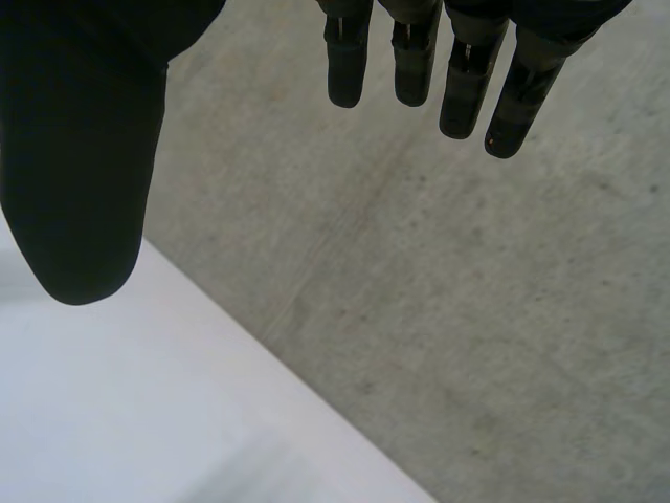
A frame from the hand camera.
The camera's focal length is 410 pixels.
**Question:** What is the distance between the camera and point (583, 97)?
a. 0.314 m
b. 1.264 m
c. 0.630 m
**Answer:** c

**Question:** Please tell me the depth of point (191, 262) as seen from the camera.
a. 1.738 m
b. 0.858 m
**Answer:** b

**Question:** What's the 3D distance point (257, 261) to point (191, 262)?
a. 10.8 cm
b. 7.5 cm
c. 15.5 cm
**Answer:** c

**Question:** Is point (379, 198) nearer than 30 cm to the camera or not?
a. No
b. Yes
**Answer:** a

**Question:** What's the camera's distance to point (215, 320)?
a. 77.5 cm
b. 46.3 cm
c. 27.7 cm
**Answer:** a

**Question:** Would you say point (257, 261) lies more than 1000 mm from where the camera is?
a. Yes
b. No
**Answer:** b

